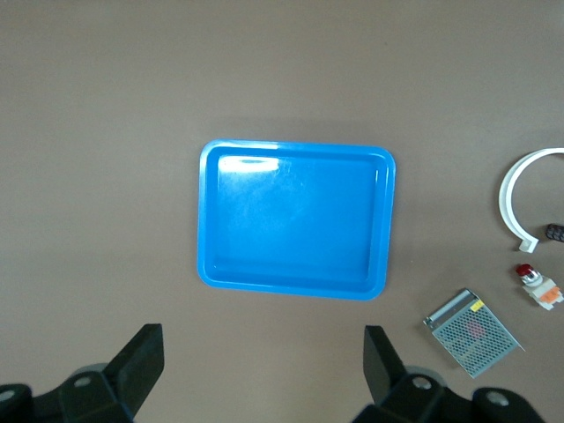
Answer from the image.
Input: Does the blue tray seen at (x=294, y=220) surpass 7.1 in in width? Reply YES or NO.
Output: YES
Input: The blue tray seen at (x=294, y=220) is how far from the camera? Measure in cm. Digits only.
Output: 61.8
